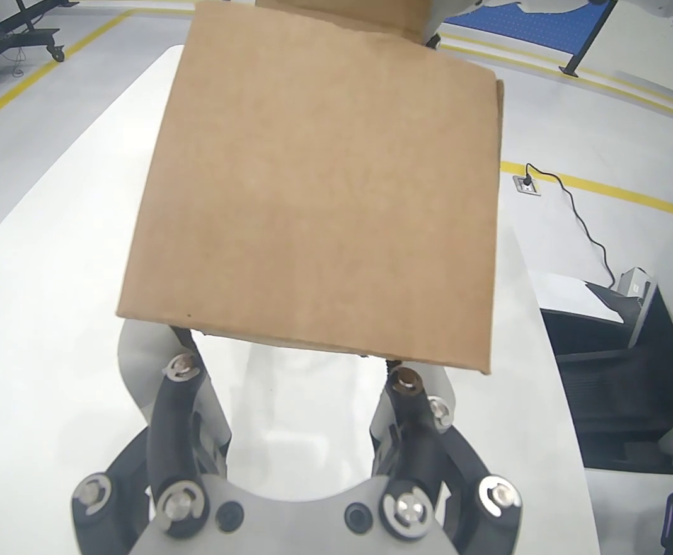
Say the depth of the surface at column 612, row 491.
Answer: Looking through the camera, the surface at column 612, row 491 is about 0.454 metres away.
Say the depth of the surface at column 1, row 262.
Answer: Looking through the camera, the surface at column 1, row 262 is about 0.245 metres away.
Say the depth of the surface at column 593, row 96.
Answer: Looking through the camera, the surface at column 593, row 96 is about 2.548 metres away.
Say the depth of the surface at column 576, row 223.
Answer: Looking through the camera, the surface at column 576, row 223 is about 1.509 metres away.
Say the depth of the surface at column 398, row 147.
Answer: Looking through the camera, the surface at column 398, row 147 is about 0.084 metres away.
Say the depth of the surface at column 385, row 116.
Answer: Looking through the camera, the surface at column 385, row 116 is about 0.085 metres away.
